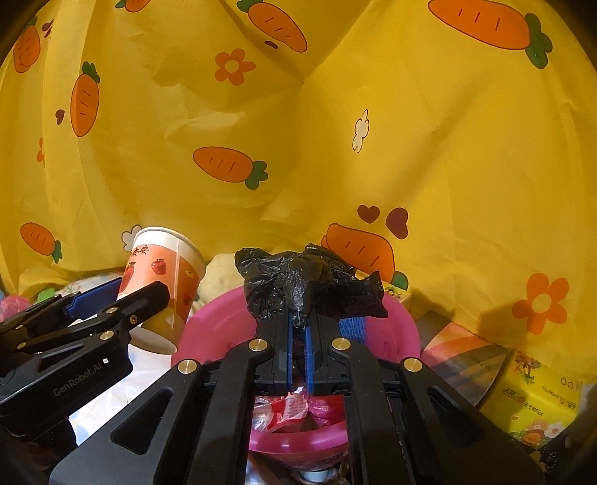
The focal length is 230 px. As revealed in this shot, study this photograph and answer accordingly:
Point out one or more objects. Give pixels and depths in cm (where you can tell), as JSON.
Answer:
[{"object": "pink basin", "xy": [220, 317], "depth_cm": 26.8}, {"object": "yellow tissue pack", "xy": [541, 403]}, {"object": "crumpled black plastic bag", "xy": [302, 287], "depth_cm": 10.6}, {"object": "striped packet", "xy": [463, 358], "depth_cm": 20.4}]

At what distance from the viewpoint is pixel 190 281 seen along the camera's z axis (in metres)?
0.163

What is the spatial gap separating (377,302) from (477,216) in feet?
0.675

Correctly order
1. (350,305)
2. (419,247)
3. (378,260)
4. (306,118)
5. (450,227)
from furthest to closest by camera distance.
1. (306,118)
2. (378,260)
3. (419,247)
4. (450,227)
5. (350,305)

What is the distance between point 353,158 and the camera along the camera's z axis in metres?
0.349

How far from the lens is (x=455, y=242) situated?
0.256m

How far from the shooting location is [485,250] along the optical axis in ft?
0.709

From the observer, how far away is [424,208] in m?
0.288

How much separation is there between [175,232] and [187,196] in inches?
13.65

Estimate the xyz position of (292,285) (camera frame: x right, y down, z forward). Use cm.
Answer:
(-0.2, 1.9, 10.7)

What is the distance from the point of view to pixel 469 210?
0.226 m

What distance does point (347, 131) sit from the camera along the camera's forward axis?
359 mm

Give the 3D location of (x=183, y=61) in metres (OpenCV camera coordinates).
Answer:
(-0.240, -0.386, 0.326)

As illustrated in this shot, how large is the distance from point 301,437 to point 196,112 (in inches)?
21.64

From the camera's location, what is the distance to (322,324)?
0.091m

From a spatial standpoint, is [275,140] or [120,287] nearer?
[120,287]

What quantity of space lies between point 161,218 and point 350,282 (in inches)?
17.22

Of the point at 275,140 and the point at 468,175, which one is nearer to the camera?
the point at 468,175
